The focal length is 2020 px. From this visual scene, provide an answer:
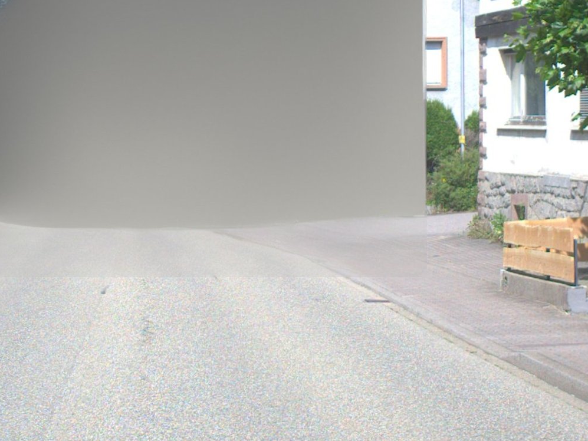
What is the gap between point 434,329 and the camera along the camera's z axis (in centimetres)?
2079

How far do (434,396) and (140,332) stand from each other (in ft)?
19.2

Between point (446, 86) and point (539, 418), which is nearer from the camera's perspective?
point (539, 418)

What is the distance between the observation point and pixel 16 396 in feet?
46.1

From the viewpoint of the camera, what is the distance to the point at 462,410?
13.6m

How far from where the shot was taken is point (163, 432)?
475 inches

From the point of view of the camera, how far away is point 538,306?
887 inches

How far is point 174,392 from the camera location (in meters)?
14.4

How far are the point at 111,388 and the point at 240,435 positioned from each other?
261cm

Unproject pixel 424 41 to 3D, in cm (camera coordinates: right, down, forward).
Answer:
(446, -608, 6934)

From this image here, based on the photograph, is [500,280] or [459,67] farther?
[459,67]

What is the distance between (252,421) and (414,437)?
1.12 metres

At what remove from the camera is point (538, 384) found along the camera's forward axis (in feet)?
50.8

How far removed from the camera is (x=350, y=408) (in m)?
13.5

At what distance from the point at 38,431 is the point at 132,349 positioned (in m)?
5.74

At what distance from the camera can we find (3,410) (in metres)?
13.2

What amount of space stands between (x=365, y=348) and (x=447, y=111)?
46.8 meters

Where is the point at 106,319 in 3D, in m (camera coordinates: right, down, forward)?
(-1.96, 1.03, 21.06)

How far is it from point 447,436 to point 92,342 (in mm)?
6740

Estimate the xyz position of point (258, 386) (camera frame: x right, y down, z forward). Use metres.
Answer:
(-0.27, 1.21, 14.88)

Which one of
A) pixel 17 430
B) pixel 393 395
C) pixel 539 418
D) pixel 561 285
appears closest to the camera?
pixel 17 430

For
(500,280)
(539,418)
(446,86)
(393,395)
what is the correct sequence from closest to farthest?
1. (539,418)
2. (393,395)
3. (500,280)
4. (446,86)

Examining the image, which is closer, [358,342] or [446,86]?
[358,342]
